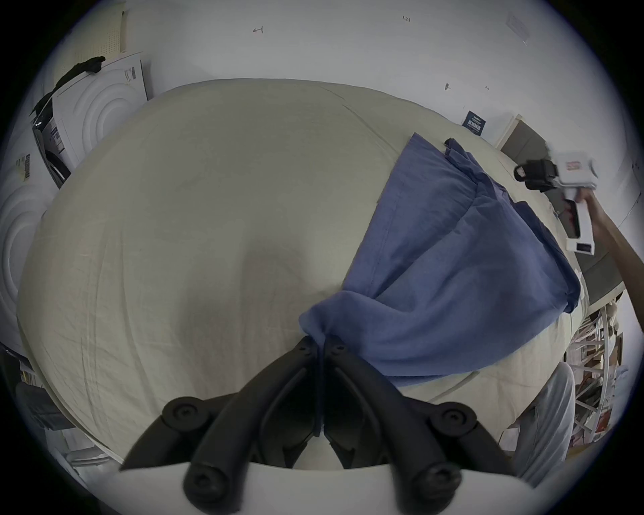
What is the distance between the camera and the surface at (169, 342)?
100mm
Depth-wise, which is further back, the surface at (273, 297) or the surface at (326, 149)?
The surface at (326, 149)
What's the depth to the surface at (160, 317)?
106mm
